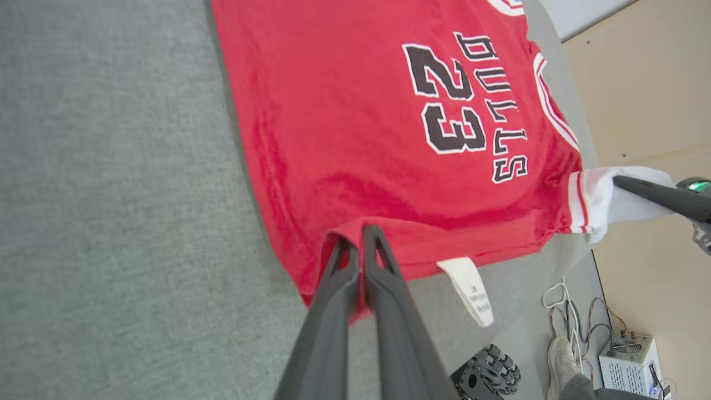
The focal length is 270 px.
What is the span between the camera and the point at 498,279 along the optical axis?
24.0cm

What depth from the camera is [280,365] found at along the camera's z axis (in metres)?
0.124

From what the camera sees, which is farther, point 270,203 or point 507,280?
point 507,280

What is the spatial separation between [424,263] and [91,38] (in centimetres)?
18.9

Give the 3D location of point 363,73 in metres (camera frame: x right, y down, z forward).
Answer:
(0.005, -0.074, 0.170)

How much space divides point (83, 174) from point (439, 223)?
18.5cm

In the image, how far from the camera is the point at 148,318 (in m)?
0.102

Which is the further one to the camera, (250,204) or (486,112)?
(486,112)

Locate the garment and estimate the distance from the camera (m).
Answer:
(344, 139), 0.154 m

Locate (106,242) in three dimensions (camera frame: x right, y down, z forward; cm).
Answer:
(-9.4, 1.9, 10.0)

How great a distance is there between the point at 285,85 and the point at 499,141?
19.3 centimetres

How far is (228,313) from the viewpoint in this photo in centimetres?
11.7

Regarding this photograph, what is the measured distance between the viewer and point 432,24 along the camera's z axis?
9.01 inches

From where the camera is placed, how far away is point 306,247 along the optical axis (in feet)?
0.432

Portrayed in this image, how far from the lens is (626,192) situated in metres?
0.264

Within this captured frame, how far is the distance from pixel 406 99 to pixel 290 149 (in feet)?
0.309

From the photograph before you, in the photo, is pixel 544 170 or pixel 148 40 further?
pixel 544 170

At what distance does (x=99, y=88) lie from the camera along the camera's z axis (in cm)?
10.7
